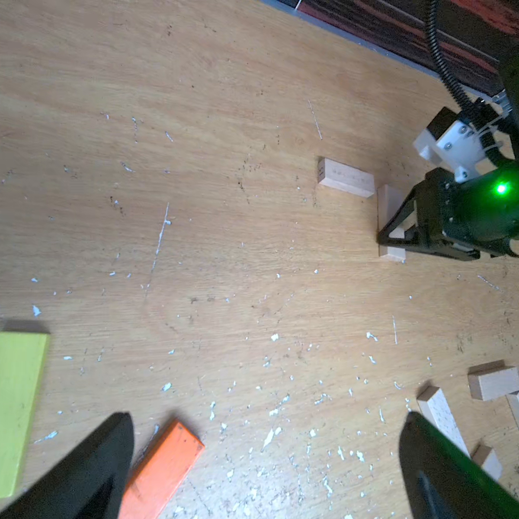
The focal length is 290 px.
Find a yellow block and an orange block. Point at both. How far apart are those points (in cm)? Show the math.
Yellow block: pixel (3, 409), depth ≈ 18.0 cm
Orange block: pixel (164, 467), depth ≈ 20.9 cm
Gap in the image plane ≈ 10.5 cm
Depth gap = 20.9 - 18.0 = 2.9 cm
Straight-line distance = √(gap in the image plane² + depth gap²) = √(10.5² + 2.9²) = 10.9 cm
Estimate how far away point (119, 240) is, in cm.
24.0
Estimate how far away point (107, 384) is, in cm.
21.6
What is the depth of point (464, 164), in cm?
30.3
